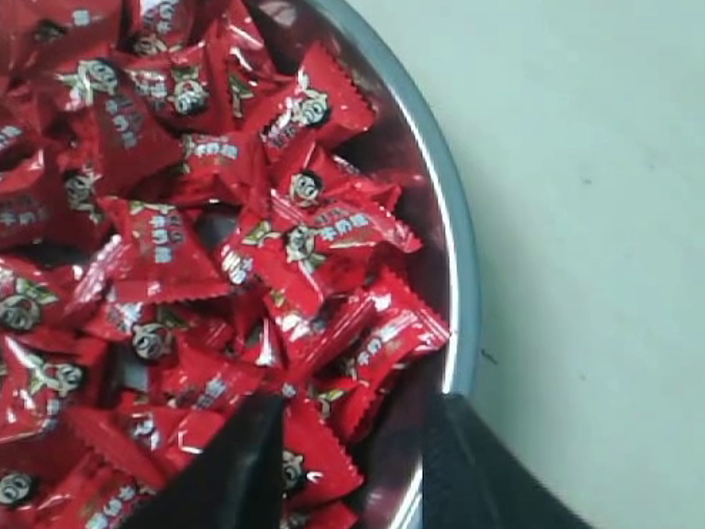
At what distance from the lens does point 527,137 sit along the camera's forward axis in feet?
0.809

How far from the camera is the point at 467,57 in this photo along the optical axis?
251mm

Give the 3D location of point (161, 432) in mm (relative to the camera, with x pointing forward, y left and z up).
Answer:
(177, 47, -42)

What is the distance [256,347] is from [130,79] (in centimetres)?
8.6

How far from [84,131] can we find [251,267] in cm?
5.8

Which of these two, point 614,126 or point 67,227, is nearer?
point 67,227

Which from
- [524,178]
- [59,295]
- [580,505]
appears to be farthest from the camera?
[524,178]

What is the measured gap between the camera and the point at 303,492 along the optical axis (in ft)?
0.608

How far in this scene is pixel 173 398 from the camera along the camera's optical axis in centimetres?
18.7

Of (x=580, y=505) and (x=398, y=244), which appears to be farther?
(x=580, y=505)

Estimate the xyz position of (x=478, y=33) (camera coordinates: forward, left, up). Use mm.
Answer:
(255, -46, 84)

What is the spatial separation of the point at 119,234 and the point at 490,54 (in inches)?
5.66

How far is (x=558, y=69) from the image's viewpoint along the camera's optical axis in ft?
0.840

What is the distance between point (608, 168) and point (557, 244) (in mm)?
36

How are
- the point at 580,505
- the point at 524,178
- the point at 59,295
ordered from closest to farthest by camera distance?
the point at 59,295
the point at 580,505
the point at 524,178

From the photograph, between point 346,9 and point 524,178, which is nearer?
point 346,9

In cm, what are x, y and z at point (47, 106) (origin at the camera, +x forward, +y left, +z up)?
(19.4, 8.3, 4.3)

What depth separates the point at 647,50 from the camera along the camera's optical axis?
0.867 ft

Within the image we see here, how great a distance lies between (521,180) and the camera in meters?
0.242

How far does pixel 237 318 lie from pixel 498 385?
0.084m

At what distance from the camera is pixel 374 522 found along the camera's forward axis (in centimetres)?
17.5

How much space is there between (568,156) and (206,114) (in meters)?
0.125

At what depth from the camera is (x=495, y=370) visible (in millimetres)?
223
